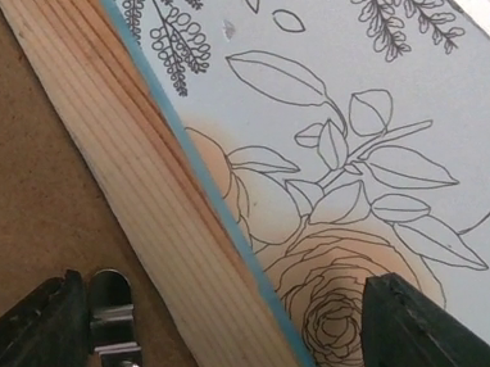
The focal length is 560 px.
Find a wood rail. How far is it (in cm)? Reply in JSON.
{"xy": [91, 95], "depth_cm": 10.6}
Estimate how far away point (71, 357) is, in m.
0.09
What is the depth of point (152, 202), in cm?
10.7
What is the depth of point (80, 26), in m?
0.11
